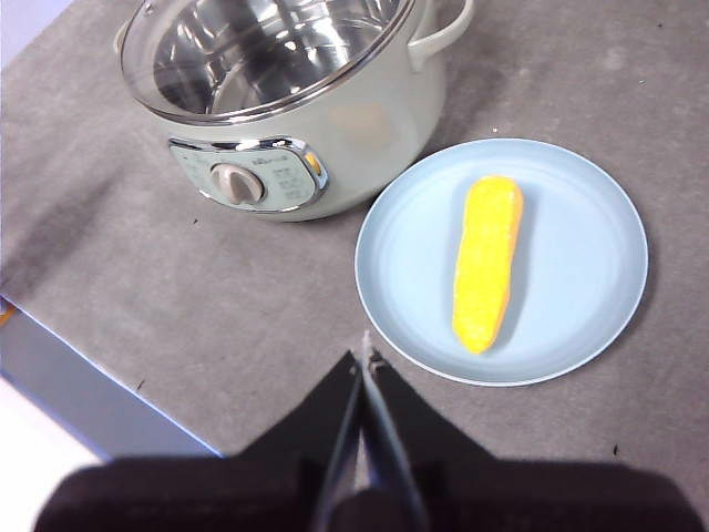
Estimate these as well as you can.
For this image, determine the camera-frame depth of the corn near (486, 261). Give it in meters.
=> 0.339 meters
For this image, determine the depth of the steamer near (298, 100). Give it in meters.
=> 0.321 meters
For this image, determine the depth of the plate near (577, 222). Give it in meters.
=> 0.370 meters
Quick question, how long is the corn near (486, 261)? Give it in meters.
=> 0.131 meters
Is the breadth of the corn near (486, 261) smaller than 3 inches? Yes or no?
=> Yes
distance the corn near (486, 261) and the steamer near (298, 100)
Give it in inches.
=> 6.4 inches
